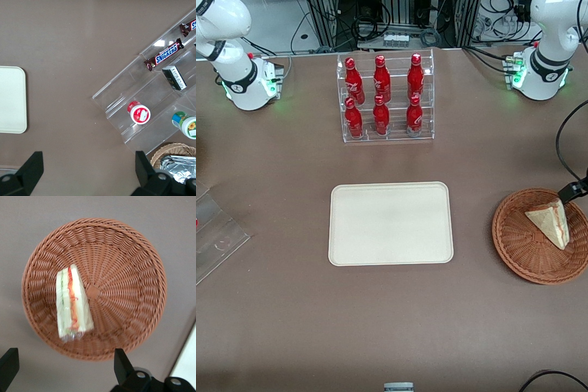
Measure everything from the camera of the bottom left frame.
- find the forward offset of the sandwich @ (x=71, y=302) from the fingertips along the tool axis
[mm] No need to be exact.
- 130 millimetres in the pointing direction.
- Which way, and how far, should the hand shift sideways to be centered on the shallow reddish-brown basket @ (x=124, y=259) (mm)? No need to be exact.
- Estimate: 111 millimetres right.
- Report the depth value at the shallow reddish-brown basket @ (x=124, y=259). [mm] No need to be exact.
- Around 352 millimetres.
